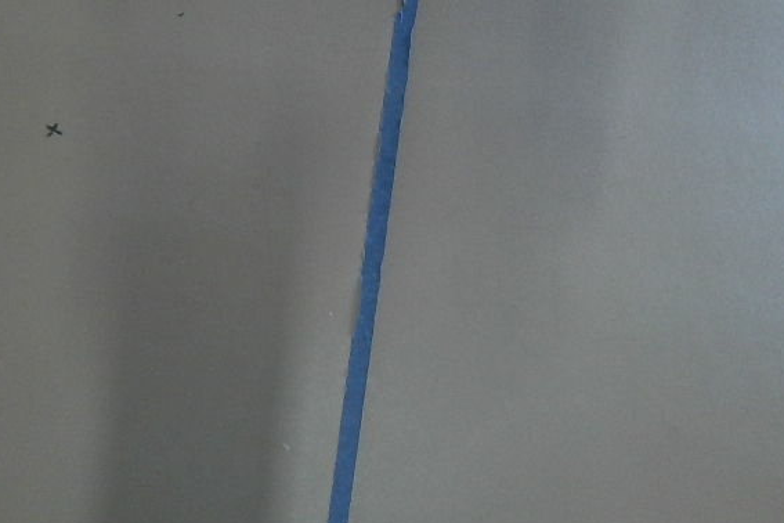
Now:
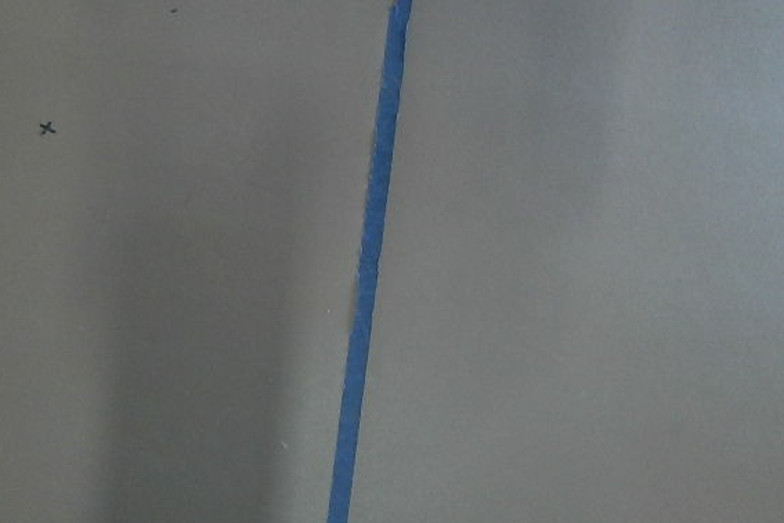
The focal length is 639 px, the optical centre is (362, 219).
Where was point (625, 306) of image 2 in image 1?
[625, 311]
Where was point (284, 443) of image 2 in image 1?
[285, 444]
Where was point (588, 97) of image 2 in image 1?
[590, 104]
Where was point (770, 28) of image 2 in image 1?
[771, 38]
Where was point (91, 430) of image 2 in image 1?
[94, 430]
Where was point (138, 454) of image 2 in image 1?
[141, 454]
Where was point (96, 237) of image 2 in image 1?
[101, 238]
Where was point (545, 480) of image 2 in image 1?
[544, 484]
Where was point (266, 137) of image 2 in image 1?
[270, 141]
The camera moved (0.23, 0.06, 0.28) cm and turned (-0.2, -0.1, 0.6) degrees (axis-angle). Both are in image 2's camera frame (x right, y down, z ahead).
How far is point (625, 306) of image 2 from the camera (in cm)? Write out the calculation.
Same point in image 1: (625, 311)
Lens distortion: small
With the camera's turn undone = (625, 311) rotated by (0.2, 0.1, -0.6) degrees = (627, 306)
Disparity in x = 627 - 625 = 2 px, too small to triangulate
Depth by eye: about 31.4 cm
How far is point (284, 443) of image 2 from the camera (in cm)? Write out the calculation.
Same point in image 1: (285, 444)
Lens distortion: small
With the camera's turn undone = (285, 444) rotated by (0.2, 0.1, -0.6) degrees = (289, 442)
Disparity in x = 289 - 284 = 5 px, too small to triangulate
Depth by eye: about 32.2 cm
